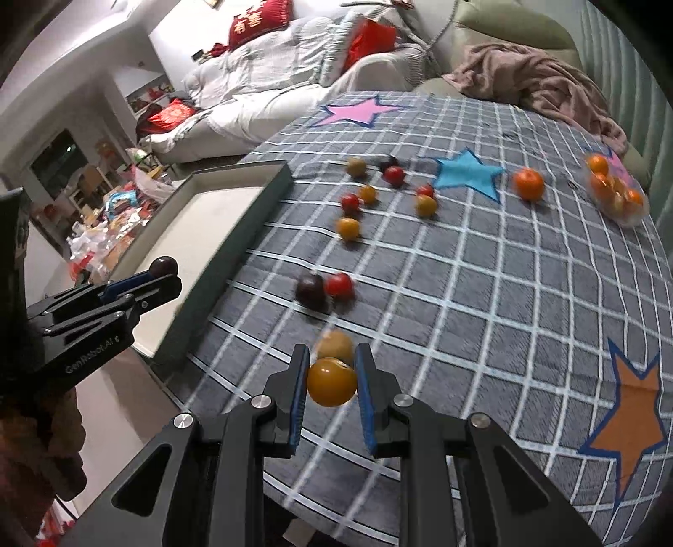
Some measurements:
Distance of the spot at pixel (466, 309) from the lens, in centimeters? About 17.8 cm.
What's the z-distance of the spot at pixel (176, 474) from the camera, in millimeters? About 44 mm.
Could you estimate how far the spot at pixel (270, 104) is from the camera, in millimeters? About 1115 mm.
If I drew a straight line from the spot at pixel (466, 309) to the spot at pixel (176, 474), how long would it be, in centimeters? About 19.8 cm.
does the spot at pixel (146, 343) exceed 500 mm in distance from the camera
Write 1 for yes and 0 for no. 0
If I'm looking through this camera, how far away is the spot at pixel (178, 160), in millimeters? About 1958 mm.
